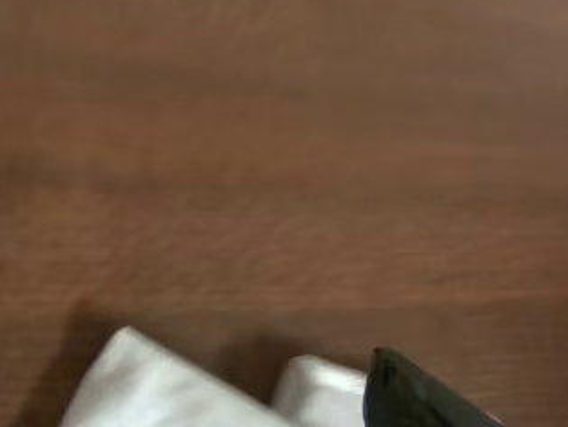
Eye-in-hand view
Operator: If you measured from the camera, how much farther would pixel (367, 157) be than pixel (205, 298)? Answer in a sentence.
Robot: Pixel (367, 157) sits 4.1 cm further back.
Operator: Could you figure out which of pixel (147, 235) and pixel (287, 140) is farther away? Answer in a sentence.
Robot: Pixel (287, 140) is further away.
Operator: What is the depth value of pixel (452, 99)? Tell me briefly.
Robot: 24.0 cm.
